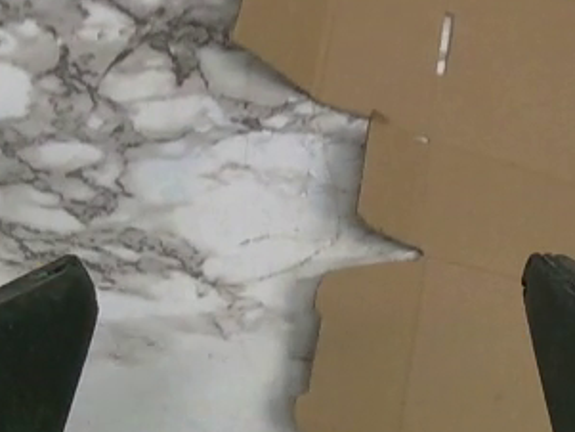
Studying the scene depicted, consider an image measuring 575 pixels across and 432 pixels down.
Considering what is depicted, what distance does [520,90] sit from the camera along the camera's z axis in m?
0.331

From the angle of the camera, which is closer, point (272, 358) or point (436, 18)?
point (272, 358)

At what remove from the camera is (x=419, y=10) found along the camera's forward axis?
1.053 ft

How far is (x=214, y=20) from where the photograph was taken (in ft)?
0.953

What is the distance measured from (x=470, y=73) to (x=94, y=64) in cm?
15.9

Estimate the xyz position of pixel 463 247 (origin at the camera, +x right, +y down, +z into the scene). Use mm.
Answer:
(73, 13, 308)

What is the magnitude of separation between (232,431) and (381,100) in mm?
142

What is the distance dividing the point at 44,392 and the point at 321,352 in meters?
0.160

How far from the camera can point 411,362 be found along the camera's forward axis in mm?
292

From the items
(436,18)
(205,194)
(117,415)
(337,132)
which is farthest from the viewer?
(436,18)

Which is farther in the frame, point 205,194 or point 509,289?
point 509,289

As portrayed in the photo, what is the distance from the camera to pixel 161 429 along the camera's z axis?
0.856 feet

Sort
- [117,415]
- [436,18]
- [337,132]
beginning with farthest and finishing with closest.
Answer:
[436,18], [337,132], [117,415]

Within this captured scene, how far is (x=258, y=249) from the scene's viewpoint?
0.924ft

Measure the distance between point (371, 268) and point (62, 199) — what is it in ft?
0.384

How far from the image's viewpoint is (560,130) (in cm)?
33.5

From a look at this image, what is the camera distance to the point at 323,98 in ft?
0.980

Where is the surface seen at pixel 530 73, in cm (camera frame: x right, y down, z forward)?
(11.2, -6.5, 33.4)

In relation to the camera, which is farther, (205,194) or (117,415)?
(205,194)

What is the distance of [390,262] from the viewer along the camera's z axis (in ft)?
0.974

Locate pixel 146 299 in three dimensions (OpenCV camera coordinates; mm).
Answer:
(-49, 29, 266)

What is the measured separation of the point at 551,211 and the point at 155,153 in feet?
0.570

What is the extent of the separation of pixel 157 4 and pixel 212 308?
116 millimetres
